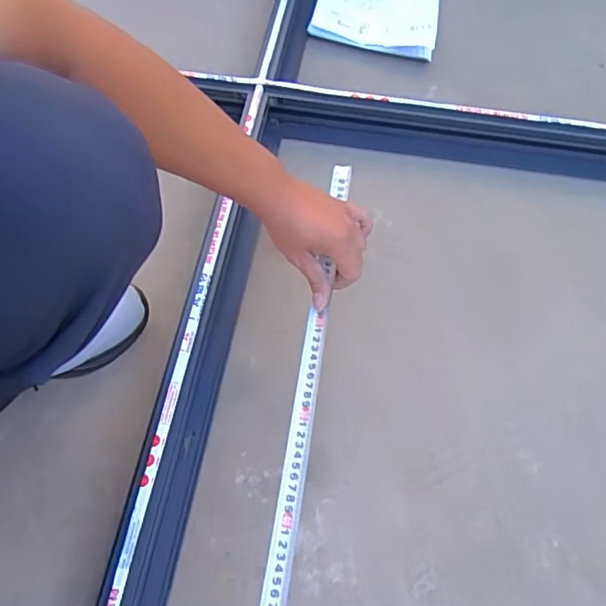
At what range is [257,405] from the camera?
2.162 ft

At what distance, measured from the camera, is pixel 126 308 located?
657 millimetres

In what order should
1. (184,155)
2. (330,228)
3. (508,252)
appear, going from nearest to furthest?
(184,155)
(330,228)
(508,252)

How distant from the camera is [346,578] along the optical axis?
58.2 cm

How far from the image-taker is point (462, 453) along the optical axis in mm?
634

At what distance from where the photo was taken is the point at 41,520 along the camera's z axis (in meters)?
0.60

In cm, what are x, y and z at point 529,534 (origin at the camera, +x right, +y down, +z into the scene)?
(25.2, 25.7, 59.9)

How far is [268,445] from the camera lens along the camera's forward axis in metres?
0.64

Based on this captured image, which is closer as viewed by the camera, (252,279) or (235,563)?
(235,563)

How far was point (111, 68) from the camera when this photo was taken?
0.41m

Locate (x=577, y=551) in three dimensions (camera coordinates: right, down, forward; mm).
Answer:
(302, 273, 592)

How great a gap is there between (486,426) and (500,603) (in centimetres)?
18.5

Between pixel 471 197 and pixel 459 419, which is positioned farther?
pixel 471 197

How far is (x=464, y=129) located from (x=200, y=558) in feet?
2.17

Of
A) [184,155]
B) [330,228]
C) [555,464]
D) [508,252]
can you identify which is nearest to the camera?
[184,155]

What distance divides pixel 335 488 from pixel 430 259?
32.0cm

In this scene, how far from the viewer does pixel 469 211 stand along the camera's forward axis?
0.75 meters

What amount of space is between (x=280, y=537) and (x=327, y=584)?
0.405ft

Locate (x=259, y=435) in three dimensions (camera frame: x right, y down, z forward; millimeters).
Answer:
(-52, 157, 644)

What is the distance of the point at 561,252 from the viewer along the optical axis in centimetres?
71.8

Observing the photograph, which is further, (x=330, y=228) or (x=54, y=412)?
(x=54, y=412)

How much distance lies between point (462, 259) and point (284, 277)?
0.798 feet

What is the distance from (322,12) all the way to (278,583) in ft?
2.78
